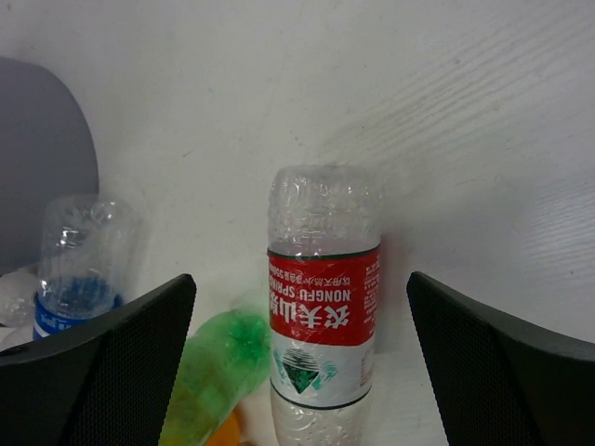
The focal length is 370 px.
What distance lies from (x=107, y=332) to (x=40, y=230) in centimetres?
29.2

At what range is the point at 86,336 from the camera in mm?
82

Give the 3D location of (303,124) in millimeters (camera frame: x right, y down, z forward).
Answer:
(-1, -67, 234)

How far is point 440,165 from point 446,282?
68mm

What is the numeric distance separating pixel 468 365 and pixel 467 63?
15.7 cm

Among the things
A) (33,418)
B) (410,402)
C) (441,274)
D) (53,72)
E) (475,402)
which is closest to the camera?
(33,418)

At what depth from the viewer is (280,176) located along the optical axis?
249 millimetres

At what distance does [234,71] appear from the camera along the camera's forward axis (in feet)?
0.82

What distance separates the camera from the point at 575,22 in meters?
0.16

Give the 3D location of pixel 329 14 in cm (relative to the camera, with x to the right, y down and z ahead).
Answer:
(1.4, -12.6, 21.2)

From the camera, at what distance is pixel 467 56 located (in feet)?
0.61

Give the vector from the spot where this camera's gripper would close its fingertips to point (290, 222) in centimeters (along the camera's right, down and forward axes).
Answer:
(-0.6, -2.1, 3.5)

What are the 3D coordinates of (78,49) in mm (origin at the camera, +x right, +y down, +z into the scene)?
(-197, -156, 315)

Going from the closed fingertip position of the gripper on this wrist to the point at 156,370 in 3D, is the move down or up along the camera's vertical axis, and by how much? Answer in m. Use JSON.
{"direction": "down", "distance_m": 0.025}

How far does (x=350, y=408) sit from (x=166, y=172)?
8.71 inches

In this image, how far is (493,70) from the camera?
0.18 metres

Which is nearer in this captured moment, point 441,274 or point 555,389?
point 555,389

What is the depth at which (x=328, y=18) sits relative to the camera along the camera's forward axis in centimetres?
21.3

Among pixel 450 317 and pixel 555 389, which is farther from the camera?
pixel 450 317

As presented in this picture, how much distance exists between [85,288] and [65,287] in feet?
0.05

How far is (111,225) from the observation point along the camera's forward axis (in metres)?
0.34

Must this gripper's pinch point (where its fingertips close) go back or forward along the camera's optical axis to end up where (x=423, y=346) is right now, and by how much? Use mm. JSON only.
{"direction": "back", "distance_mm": 18}

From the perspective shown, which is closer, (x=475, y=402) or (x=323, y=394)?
(x=475, y=402)

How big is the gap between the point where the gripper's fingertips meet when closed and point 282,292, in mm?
44

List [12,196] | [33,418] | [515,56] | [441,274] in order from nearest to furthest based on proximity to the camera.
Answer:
1. [33,418]
2. [515,56]
3. [441,274]
4. [12,196]

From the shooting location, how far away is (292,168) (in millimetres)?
244

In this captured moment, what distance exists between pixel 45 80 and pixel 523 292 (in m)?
0.40
